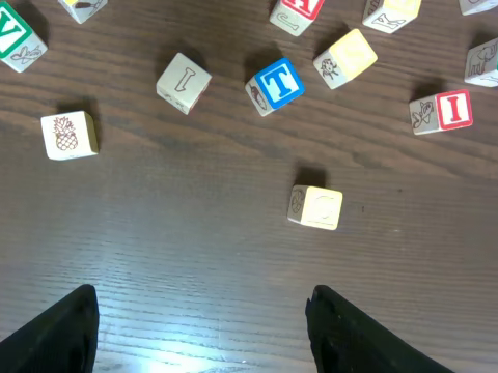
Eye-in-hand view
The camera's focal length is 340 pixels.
Input: What's the spacing between the jaw tips and the pale yellow block?
Output: About 0.185 m.
